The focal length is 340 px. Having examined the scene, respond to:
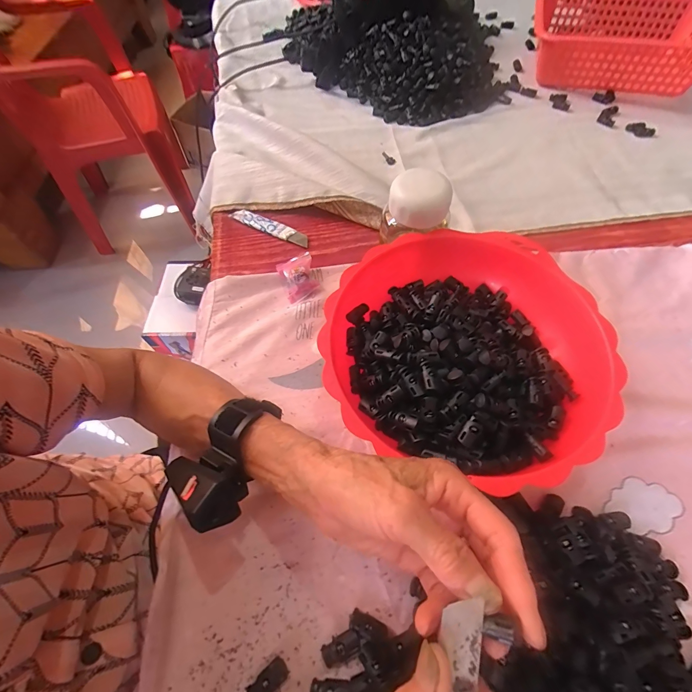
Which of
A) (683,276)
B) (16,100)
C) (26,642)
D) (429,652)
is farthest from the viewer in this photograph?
(16,100)

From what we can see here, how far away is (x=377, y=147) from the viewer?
0.523 m

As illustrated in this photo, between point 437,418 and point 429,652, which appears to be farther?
point 437,418

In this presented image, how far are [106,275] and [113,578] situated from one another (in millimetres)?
971

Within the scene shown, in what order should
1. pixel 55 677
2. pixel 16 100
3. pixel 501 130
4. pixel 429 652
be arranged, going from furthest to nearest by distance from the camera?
pixel 16 100 → pixel 501 130 → pixel 55 677 → pixel 429 652

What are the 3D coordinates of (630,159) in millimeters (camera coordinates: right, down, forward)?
(439, -288, 523)

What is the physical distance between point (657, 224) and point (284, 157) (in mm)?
536

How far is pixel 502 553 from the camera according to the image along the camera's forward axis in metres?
0.172

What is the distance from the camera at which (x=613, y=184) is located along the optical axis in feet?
1.614

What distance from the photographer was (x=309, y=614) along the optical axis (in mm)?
254

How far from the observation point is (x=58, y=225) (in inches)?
41.58

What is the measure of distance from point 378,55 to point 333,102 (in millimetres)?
103

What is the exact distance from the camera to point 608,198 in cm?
47.9

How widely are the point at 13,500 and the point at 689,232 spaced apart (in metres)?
0.741

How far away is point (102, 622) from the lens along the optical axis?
277 millimetres

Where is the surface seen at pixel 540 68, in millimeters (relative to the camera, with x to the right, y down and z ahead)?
(346, -494, 603)

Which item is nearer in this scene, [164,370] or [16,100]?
[164,370]

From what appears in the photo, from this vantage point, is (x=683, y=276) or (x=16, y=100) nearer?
(x=683, y=276)

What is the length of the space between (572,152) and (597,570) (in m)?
0.558

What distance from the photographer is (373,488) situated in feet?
0.605

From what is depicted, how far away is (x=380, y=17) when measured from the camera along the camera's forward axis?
58.5 centimetres

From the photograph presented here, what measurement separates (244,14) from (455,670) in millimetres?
1045

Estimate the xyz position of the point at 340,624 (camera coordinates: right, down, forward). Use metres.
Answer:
(-0.004, 0.206, 0.251)
